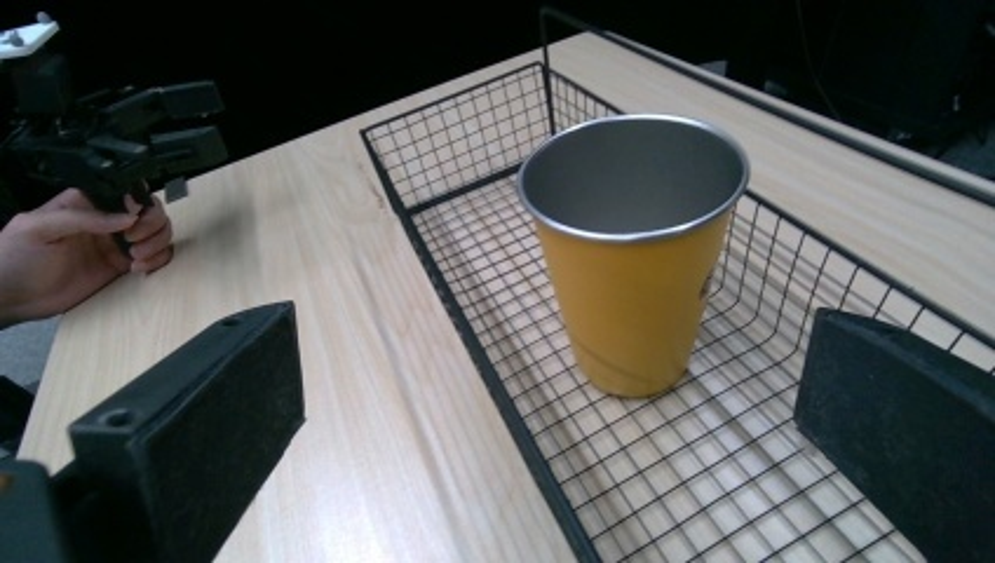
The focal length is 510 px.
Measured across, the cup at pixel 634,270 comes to 7.1 centimeters.
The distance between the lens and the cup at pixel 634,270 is 17.8 centimeters.
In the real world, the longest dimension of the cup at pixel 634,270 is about 11.3 centimeters.
